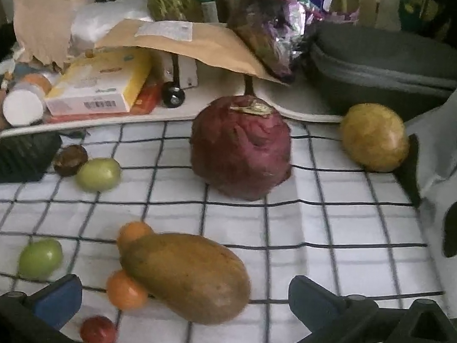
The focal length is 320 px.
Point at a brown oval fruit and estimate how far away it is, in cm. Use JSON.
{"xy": [193, 273], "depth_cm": 16.5}
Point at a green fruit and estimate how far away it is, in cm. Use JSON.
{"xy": [41, 257], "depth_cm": 20.6}
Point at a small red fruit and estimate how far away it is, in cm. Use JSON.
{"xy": [97, 331], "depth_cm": 17.1}
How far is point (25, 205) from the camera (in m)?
0.272
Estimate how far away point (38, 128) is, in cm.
32.7
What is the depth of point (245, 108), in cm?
20.1
